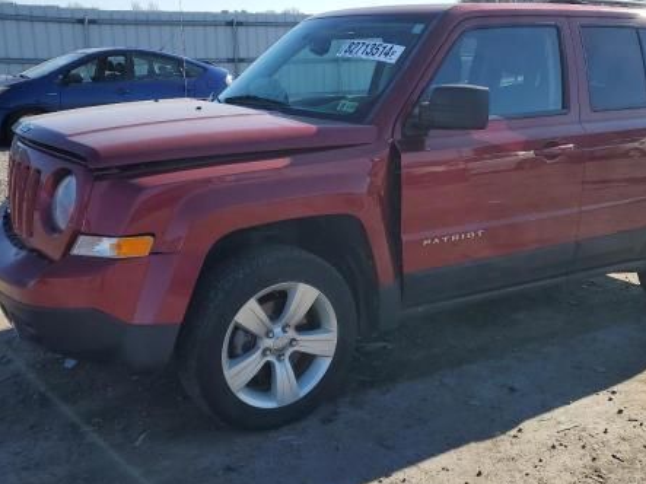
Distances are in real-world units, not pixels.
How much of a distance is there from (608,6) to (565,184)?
138 centimetres

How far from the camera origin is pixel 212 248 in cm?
330

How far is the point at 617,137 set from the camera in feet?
14.2

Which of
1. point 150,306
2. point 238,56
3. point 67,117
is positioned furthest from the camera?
point 238,56

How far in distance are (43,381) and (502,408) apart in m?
2.41

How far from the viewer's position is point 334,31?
4.34 m

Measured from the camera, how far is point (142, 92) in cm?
1146

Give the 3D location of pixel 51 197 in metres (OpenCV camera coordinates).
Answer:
(-1.17, -0.19, 3.28)

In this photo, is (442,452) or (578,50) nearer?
(442,452)

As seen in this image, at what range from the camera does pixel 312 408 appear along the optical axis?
366 cm

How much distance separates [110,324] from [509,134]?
2221mm

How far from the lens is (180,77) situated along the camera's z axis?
462 inches

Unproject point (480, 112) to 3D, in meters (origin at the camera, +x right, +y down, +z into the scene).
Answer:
(0.75, -0.61, 3.46)

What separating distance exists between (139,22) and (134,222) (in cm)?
1712

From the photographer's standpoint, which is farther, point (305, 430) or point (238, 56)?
point (238, 56)

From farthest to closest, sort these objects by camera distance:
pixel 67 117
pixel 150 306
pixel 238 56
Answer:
1. pixel 238 56
2. pixel 67 117
3. pixel 150 306

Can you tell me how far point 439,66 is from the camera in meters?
3.72

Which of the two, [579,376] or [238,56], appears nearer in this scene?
[579,376]

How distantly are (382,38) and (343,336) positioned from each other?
1599mm

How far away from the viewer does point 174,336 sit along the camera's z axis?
10.5 ft

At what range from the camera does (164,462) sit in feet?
10.9

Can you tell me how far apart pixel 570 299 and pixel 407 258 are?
2134 mm

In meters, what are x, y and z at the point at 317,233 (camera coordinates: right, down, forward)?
(-0.03, -0.04, 3.64)
